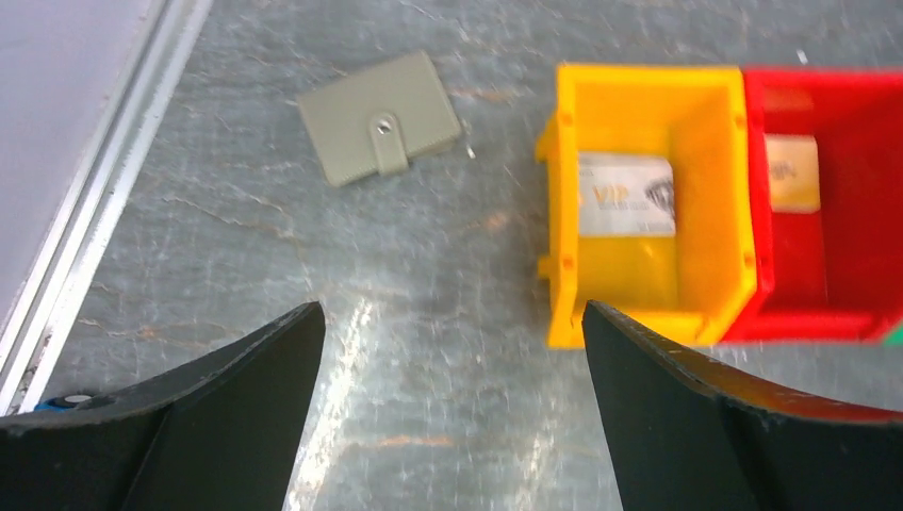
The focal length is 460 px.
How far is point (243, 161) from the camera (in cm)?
34.8
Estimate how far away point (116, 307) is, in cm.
33.5
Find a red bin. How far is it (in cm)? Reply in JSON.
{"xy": [828, 250], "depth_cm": 35.3}
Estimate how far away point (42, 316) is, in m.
0.334
